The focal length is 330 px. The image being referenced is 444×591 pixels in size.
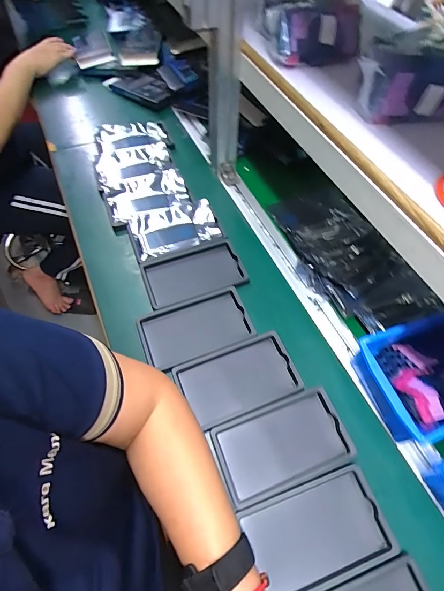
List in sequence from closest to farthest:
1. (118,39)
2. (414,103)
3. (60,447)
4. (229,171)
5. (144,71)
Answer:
1. (60,447)
2. (414,103)
3. (229,171)
4. (144,71)
5. (118,39)

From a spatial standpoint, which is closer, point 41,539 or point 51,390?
point 41,539

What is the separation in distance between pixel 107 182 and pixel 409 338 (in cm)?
59.9

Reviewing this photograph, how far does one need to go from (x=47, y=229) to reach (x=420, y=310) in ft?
3.284

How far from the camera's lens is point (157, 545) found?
17.37 inches

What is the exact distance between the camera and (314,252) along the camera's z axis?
55.3cm

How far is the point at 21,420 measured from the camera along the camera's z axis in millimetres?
214

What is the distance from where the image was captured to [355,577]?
13.52 inches

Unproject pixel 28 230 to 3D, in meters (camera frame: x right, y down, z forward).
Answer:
(-0.585, -0.195, 1.005)

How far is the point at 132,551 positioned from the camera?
0.975ft

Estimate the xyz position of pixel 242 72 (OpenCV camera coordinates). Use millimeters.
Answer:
(32, -350, 523)

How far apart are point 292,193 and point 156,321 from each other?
0.363m

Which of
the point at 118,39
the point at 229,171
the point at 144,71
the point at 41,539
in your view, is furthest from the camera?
the point at 118,39

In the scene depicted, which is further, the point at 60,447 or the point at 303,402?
the point at 303,402

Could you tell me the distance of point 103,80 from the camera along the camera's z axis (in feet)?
2.755

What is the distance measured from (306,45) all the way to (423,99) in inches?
6.76

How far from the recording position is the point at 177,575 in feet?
1.473

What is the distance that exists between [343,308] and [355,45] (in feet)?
1.229

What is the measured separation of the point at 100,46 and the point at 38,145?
341mm

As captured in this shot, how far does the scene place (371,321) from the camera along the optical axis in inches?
19.26

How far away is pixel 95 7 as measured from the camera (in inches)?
43.41

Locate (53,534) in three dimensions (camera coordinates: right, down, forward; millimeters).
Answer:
(-109, 155, 215)

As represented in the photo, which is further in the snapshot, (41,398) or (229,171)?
(229,171)
